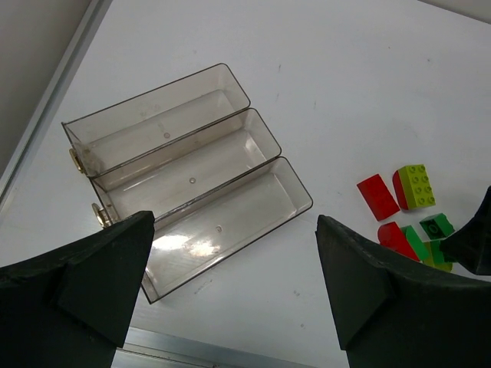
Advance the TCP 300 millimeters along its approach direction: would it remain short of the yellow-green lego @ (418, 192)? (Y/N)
N
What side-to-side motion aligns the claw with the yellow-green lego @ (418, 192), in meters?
right by 0.253 meters
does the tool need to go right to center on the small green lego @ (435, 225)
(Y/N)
Y
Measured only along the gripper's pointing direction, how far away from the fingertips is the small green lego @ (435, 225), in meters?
0.155 meters
